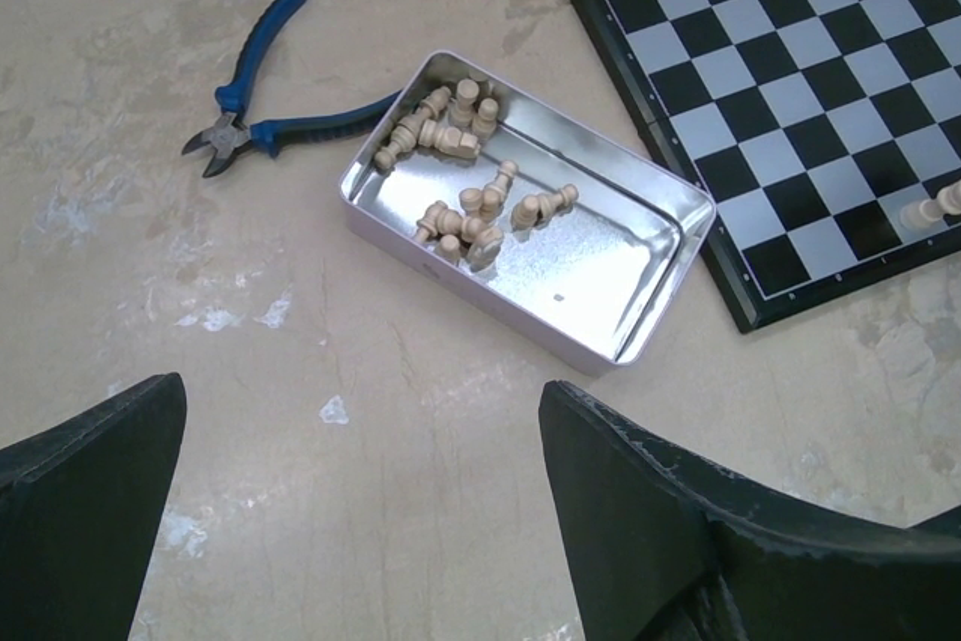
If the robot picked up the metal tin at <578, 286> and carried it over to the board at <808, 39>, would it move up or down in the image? up
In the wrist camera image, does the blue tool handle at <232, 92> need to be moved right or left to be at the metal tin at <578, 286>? right
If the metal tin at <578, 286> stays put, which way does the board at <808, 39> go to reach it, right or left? left
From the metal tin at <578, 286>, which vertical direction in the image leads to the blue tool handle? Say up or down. up
